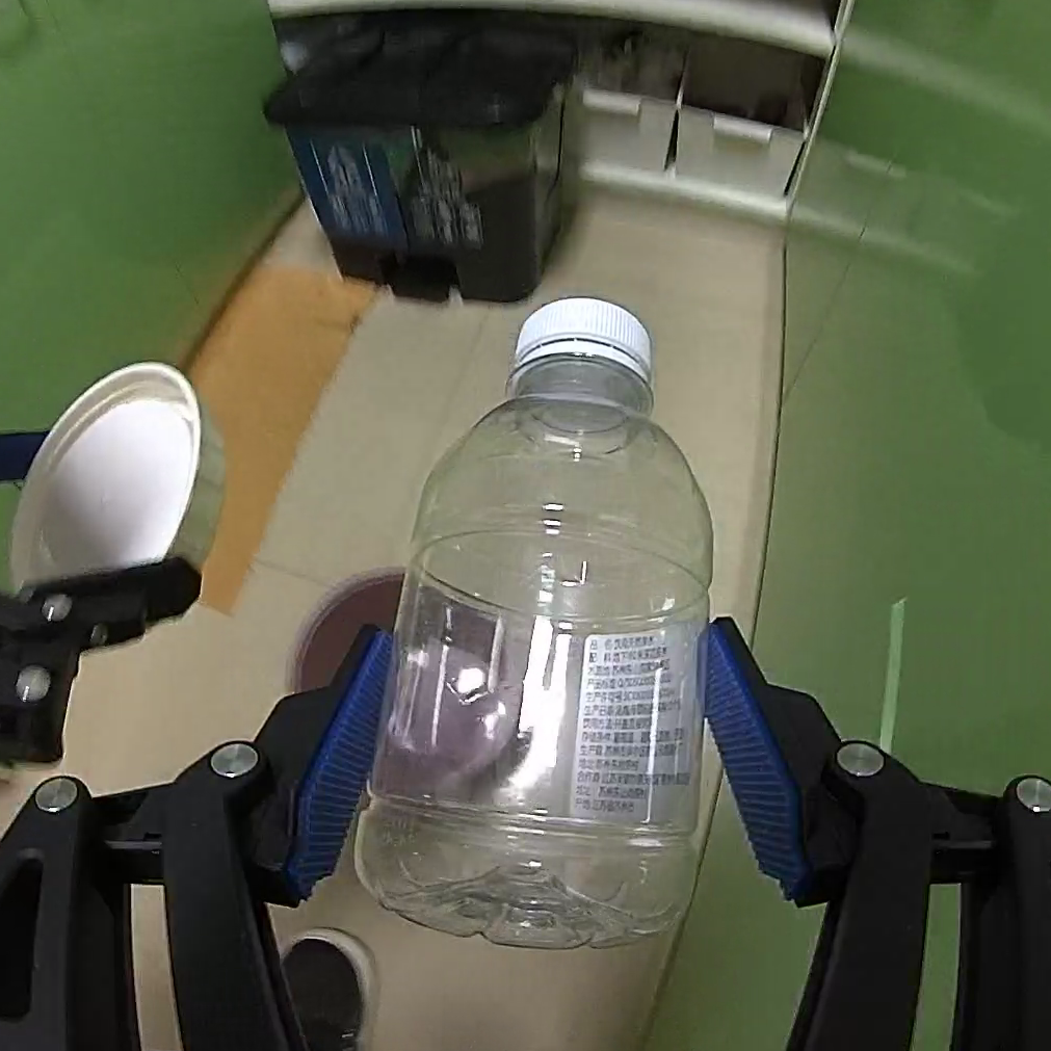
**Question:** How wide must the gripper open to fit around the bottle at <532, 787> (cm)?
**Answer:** 5.7 centimeters

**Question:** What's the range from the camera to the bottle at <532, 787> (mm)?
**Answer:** 94 millimeters

